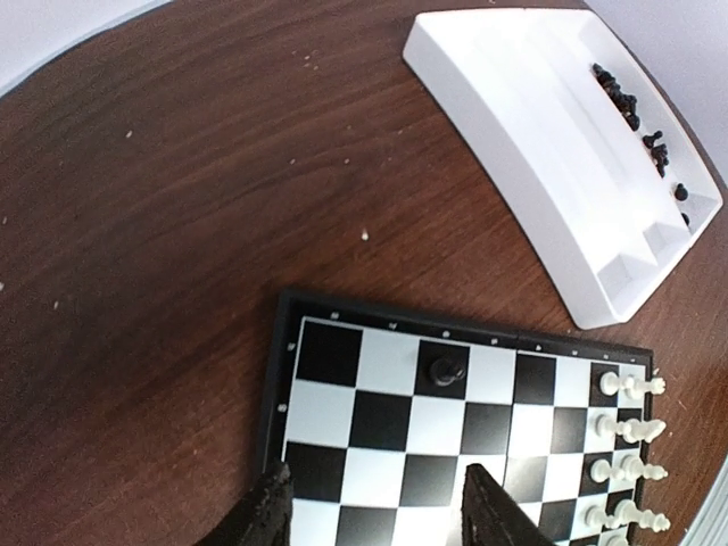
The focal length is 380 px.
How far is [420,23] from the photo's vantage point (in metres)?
0.239

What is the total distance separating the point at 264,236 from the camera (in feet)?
0.716

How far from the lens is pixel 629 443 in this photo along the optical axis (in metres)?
0.224

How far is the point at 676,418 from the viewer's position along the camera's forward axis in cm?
26.1

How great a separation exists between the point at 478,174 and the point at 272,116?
0.496ft

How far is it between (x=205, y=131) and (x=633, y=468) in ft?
1.244

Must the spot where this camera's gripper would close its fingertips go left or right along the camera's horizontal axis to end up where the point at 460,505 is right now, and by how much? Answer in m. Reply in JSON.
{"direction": "right", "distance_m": 0.048}

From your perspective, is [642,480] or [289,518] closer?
[289,518]

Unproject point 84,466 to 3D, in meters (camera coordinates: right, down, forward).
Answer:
(-0.167, 0.106, 0.161)

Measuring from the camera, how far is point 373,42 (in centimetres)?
27.6

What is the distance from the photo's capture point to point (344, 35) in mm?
271

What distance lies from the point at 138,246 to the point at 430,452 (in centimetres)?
20.6

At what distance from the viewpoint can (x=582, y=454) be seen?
0.214 metres

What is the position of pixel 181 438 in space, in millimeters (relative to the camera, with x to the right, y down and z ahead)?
(-105, 84, 181)

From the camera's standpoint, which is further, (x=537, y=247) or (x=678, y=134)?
(x=678, y=134)

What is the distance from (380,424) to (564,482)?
0.439 feet

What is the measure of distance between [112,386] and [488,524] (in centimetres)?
20.4

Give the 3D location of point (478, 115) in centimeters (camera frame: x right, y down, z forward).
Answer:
(7.2, -11.7, 24.2)

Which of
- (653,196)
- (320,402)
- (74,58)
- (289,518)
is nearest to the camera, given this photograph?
(289,518)

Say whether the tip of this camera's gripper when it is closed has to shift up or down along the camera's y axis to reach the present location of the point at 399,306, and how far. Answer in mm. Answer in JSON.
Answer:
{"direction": "up", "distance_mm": 40}

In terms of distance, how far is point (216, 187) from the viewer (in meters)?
0.218

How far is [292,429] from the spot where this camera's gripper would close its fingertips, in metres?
0.100

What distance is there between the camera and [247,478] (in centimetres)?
18.4

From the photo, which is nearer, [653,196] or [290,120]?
[290,120]

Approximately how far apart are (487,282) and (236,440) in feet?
0.596

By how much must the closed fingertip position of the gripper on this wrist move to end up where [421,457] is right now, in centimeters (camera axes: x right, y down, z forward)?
(2.5, 4.1, 9.9)

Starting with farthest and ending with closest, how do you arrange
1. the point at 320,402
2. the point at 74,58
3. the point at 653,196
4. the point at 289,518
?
the point at 653,196
the point at 74,58
the point at 320,402
the point at 289,518
